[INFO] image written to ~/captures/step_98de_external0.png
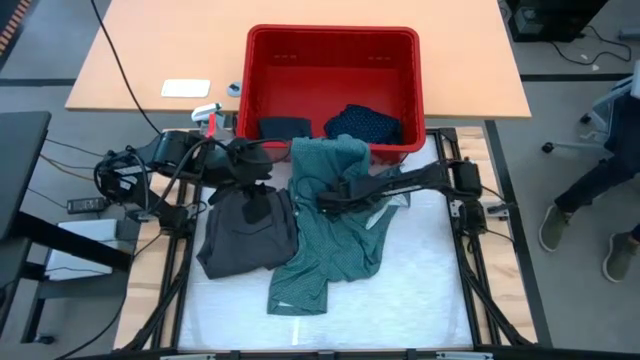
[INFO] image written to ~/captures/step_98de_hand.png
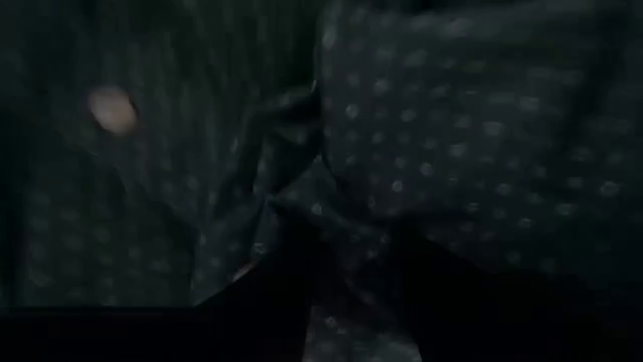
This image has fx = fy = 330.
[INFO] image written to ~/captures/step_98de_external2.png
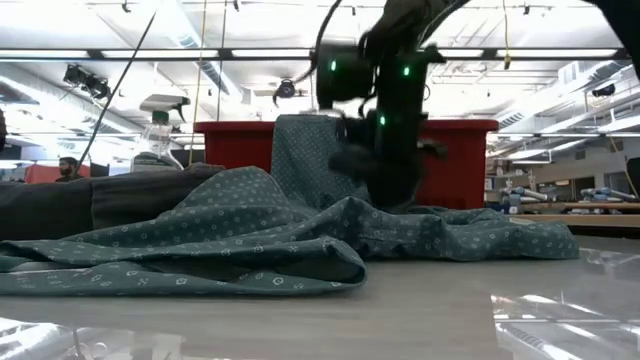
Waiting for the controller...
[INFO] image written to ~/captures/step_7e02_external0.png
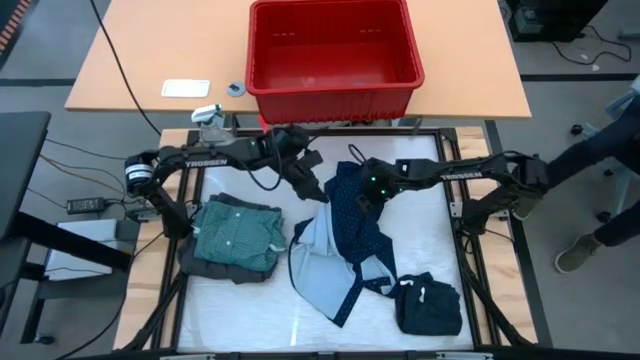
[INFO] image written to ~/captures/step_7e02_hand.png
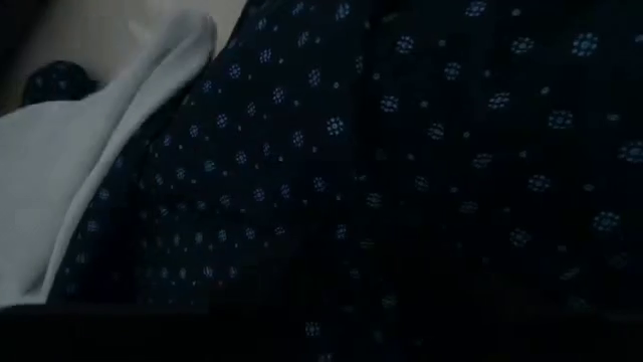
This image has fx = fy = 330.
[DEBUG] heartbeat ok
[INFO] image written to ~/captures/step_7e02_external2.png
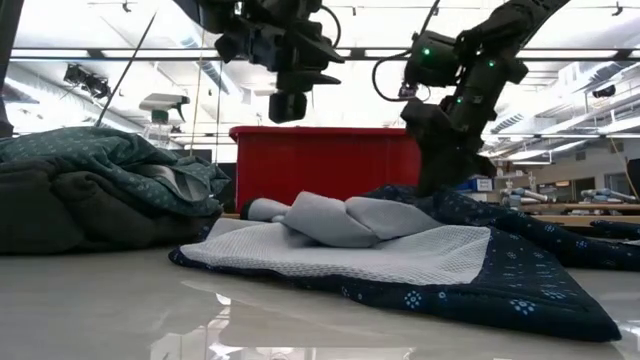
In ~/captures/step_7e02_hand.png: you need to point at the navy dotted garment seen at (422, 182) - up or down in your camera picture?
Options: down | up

up

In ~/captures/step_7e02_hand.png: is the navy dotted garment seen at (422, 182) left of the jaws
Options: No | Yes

No

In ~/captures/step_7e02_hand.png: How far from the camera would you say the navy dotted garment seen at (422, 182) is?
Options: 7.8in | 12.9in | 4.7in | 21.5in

4.7in

